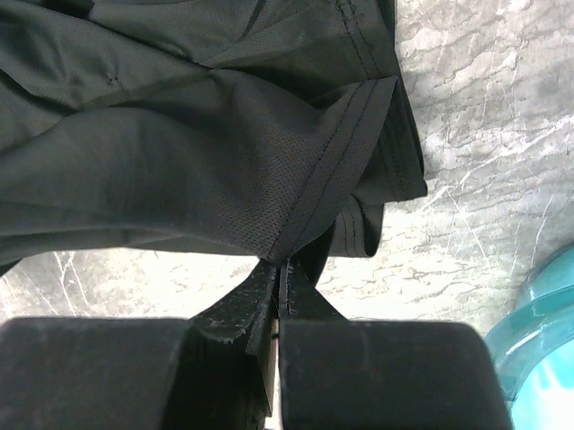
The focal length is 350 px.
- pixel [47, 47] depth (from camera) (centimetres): 23
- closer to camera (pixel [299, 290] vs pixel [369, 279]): pixel [299, 290]
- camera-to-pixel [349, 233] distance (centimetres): 23
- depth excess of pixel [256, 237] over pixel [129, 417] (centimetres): 13
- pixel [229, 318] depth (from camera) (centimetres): 8
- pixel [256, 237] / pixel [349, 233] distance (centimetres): 9
